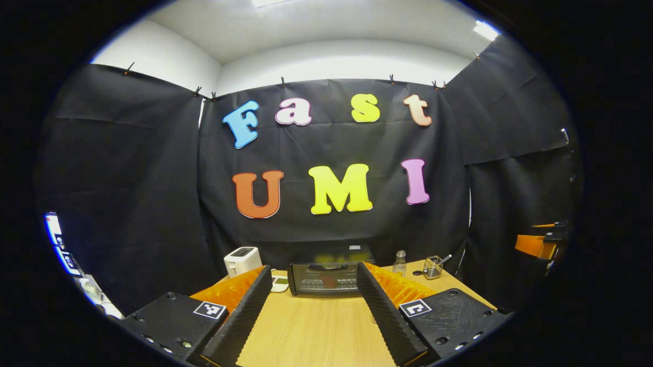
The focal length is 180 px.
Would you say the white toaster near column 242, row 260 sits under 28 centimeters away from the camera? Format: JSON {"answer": false}
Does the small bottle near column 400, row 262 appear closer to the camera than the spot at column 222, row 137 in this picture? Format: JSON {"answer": true}
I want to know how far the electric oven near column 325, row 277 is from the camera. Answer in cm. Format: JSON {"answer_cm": 57.2}
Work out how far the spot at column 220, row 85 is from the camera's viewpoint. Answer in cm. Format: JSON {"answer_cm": 121.4}
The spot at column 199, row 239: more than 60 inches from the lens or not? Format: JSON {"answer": false}
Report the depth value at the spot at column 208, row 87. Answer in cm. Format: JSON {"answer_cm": 118.0}
